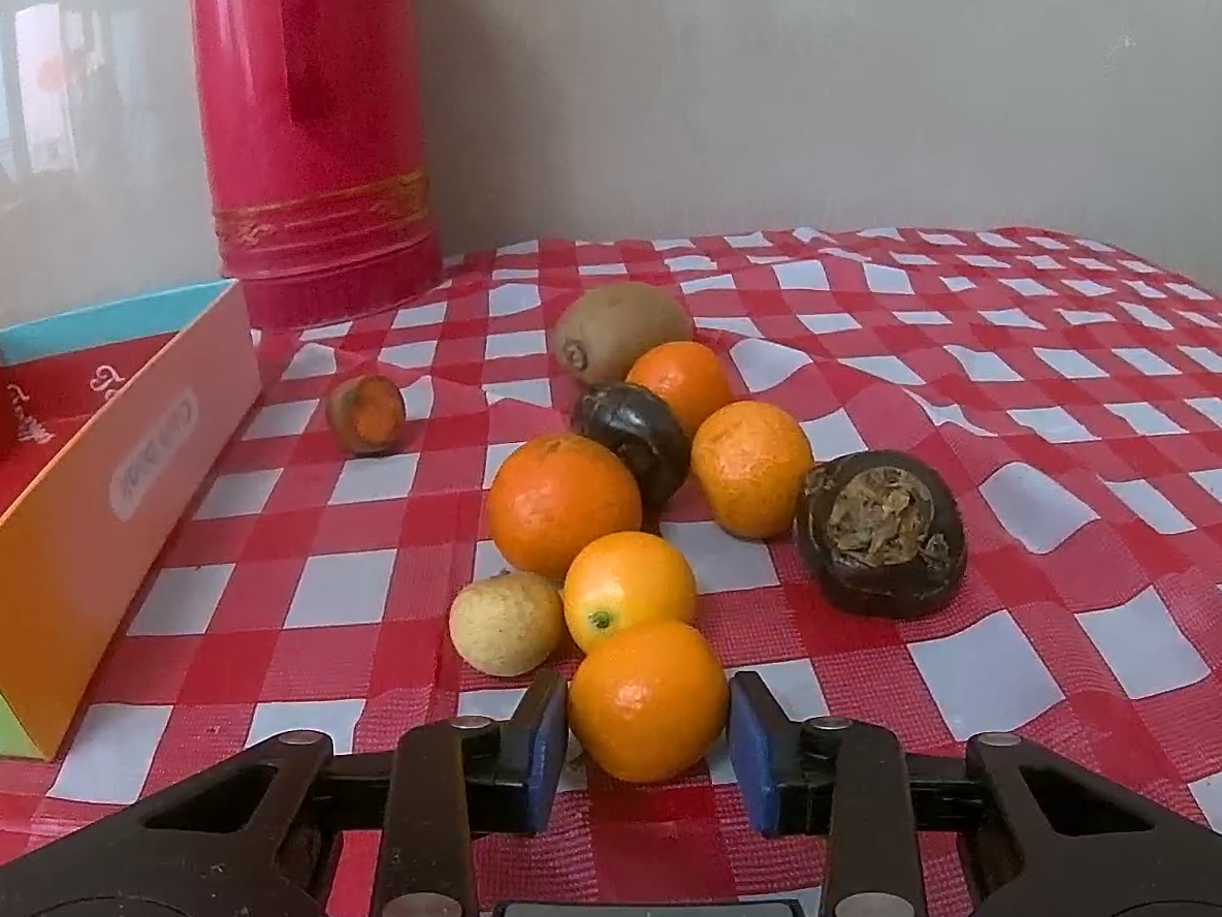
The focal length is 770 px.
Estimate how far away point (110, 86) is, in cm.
43.3
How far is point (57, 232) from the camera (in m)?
0.480
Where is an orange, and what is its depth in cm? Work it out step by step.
Position in the image: (651, 692)
Edges: (581, 743), (717, 661)
Span in pixels = √((717 − 581)² + (743 − 661)²) = 159 px
True span ≈ 3.0 cm
Distance = focal length × true span ÷ span in pixels = 770 × 3.0 ÷ 159 = 14.5 cm
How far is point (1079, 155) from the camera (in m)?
0.575
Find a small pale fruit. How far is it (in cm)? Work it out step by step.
Position in the image: (508, 618)
Edges: (449, 624), (563, 624)
Span in pixels = 563 − 449 = 114 px
True span ≈ 2.7 cm
Distance = focal length × true span ÷ span in pixels = 770 × 2.7 ÷ 114 = 18.2 cm
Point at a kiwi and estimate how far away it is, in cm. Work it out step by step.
Position in the image: (611, 323)
Edges: (558, 362), (671, 296)
Span in pixels = √((671 − 558)² + (362 − 296)²) = 131 px
True span ≈ 5.4 cm
Distance = focal length × true span ÷ span in pixels = 770 × 5.4 ÷ 131 = 31.7 cm
